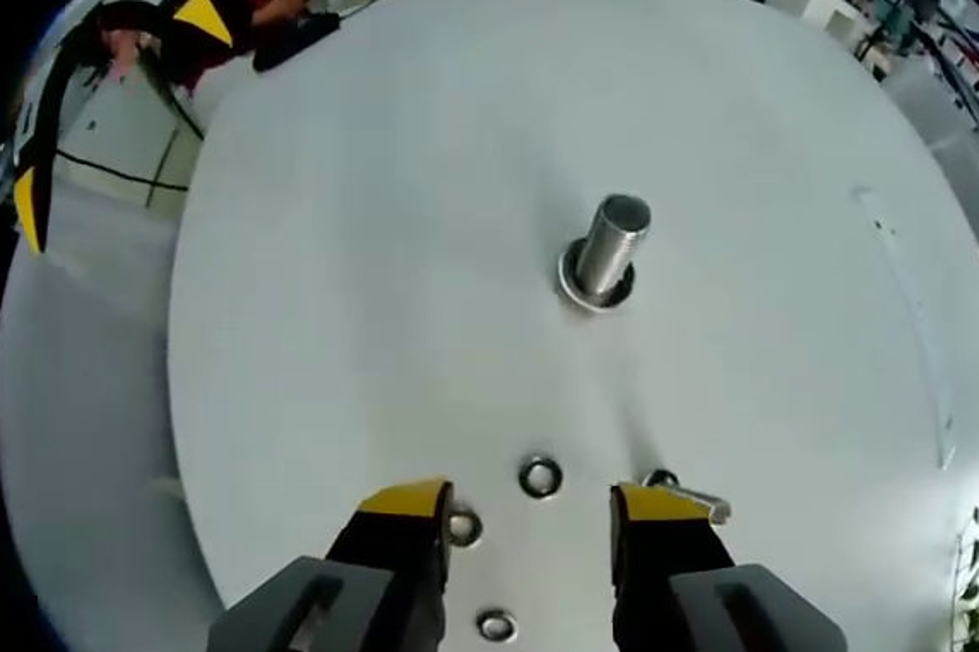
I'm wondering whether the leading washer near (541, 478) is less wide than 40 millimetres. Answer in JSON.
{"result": true}
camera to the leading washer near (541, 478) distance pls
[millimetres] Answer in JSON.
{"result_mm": 151}
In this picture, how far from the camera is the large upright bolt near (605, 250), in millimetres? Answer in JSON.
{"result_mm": 124}
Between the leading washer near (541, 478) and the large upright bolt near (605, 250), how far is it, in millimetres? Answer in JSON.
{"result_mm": 99}
